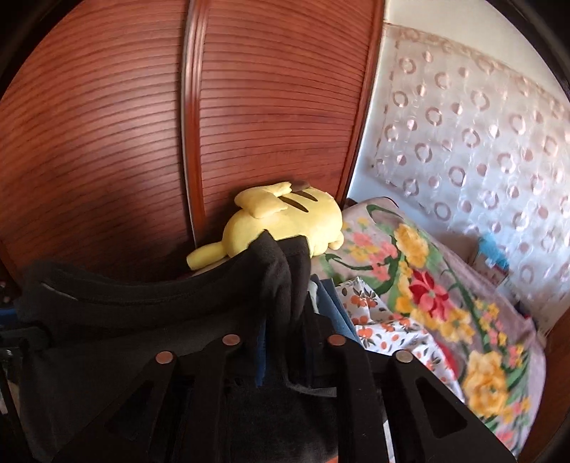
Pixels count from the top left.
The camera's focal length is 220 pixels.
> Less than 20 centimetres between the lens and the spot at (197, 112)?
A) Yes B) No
B
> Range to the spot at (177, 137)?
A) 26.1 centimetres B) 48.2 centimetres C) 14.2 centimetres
B
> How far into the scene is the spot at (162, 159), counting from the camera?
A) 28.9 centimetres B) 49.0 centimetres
B
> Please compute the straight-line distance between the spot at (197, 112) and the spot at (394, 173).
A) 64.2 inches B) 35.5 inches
A
